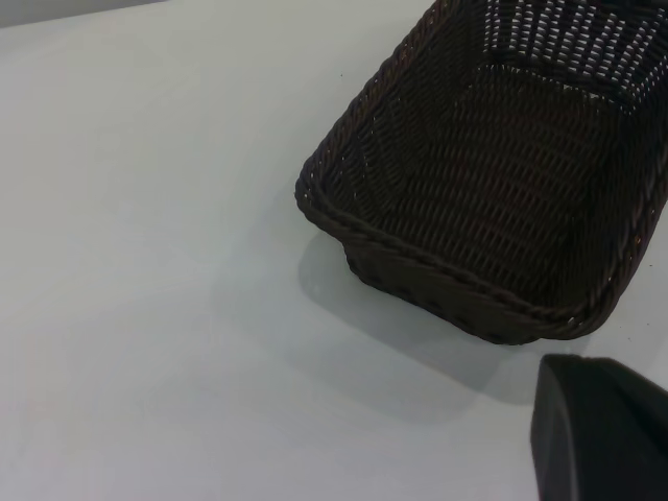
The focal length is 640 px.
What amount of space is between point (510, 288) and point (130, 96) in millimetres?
406

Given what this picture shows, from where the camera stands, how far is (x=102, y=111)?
622 millimetres

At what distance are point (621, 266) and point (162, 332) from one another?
32.8cm

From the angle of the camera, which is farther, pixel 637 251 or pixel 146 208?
pixel 146 208

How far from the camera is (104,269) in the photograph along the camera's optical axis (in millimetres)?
526

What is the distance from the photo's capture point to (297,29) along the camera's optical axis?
0.669 m

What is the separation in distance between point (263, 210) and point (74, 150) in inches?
7.68

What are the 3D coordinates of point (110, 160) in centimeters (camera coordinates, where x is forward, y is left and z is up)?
(58.8, 21.1, 8.9)

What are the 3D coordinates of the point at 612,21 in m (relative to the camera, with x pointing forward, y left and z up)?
(0.541, -0.227, 0.198)

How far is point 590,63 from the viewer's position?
1.885ft

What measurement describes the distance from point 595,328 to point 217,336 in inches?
10.51

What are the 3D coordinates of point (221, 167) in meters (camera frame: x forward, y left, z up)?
(0.576, 0.107, 0.081)

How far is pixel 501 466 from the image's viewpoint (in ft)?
1.393

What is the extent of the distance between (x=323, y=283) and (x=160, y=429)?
16.0cm

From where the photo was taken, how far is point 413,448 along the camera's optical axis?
1.426ft

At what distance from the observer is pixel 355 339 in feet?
1.570

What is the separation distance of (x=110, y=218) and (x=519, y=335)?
0.351 m

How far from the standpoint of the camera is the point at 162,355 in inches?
18.99

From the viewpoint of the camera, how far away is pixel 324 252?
52.2cm
